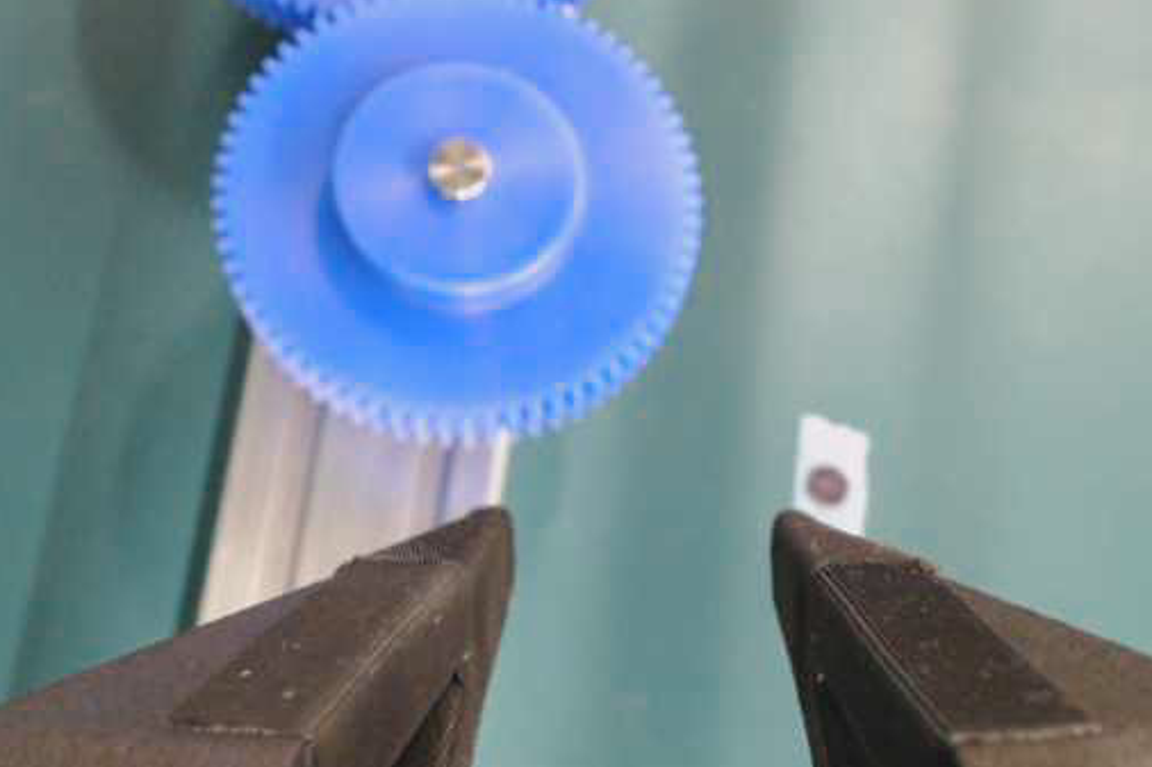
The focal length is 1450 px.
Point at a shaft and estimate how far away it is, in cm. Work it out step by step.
Location: (463, 167)
Edges: (429, 168), (492, 168)
Span in pixels = 492 - 429 = 63 px
Actual span: about 1.2 cm
Distance = focal length * actual span / span in pixels = 1450 * 1.2 / 63 = 27.6 cm
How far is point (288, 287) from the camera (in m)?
0.27
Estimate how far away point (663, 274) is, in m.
0.29
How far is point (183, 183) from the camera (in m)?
0.36
